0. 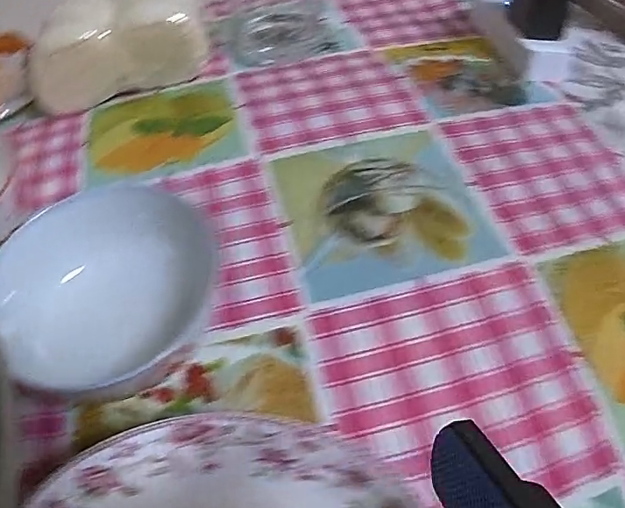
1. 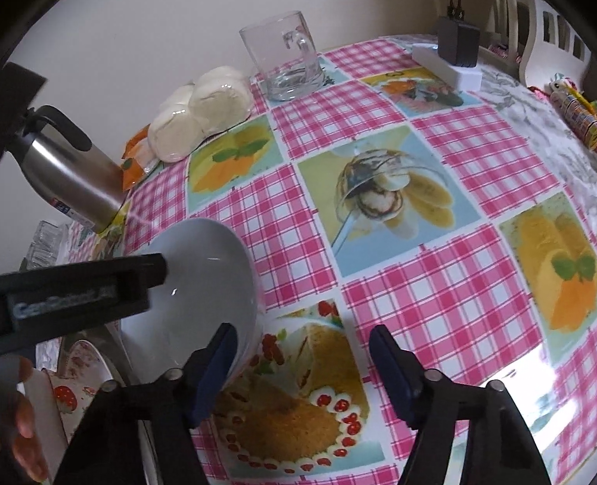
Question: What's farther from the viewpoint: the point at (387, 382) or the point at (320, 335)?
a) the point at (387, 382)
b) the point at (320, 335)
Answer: b)

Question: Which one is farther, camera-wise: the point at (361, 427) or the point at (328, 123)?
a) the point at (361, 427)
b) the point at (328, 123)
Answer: b)

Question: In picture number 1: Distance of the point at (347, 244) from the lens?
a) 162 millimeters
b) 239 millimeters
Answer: a)

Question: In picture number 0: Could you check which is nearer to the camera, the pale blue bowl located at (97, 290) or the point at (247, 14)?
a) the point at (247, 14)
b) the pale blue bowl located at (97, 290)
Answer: b)

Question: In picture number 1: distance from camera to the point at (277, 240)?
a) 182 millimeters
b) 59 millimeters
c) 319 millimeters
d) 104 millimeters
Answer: a)

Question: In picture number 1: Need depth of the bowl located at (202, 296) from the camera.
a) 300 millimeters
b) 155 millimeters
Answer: b)

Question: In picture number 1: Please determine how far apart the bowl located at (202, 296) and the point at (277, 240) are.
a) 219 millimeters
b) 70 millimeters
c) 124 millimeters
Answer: b)

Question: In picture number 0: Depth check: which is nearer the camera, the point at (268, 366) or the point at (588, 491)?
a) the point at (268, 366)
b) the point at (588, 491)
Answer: b)

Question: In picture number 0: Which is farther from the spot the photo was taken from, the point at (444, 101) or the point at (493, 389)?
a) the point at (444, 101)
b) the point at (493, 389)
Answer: a)

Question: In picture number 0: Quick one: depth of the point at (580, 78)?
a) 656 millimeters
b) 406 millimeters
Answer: b)

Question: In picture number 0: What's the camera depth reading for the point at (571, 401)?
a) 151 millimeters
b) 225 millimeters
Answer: b)

